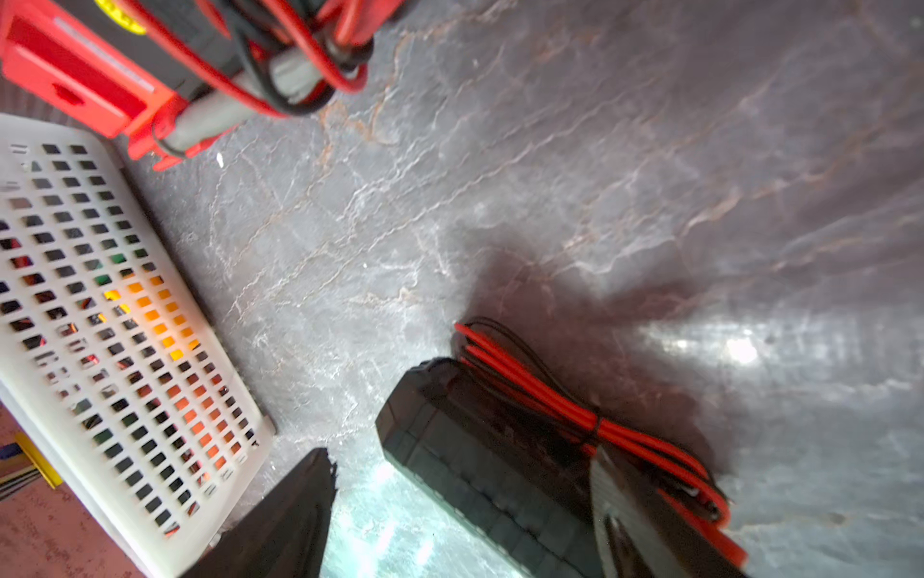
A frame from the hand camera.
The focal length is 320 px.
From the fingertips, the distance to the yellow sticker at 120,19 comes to 6.1 inches.
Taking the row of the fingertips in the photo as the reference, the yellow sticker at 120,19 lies above it.
